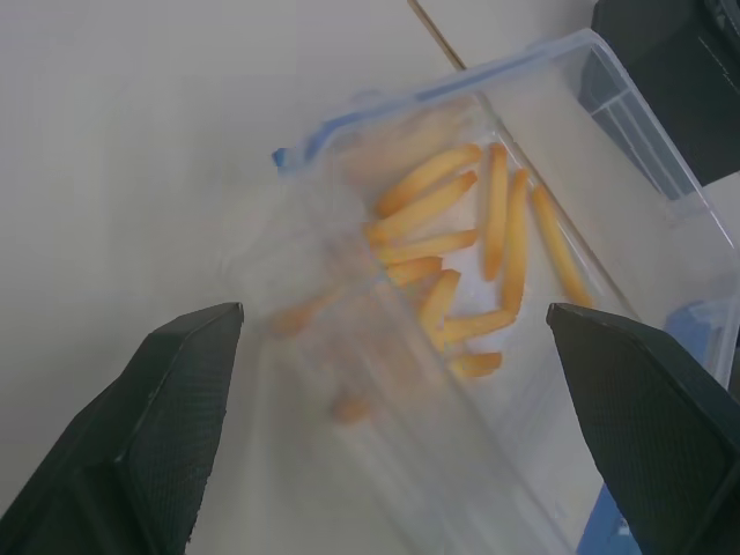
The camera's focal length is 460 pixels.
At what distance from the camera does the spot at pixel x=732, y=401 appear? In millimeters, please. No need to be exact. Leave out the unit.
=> 61
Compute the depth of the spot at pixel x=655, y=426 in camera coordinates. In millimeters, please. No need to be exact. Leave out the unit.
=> 67
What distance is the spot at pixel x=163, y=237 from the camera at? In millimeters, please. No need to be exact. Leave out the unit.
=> 121
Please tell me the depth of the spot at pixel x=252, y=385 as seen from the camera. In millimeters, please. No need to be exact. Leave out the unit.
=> 119
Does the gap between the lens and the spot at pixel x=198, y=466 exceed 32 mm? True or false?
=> true
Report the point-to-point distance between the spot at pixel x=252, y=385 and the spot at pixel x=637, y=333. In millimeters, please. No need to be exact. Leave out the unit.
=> 89
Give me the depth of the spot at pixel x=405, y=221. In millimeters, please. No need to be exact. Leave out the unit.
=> 164
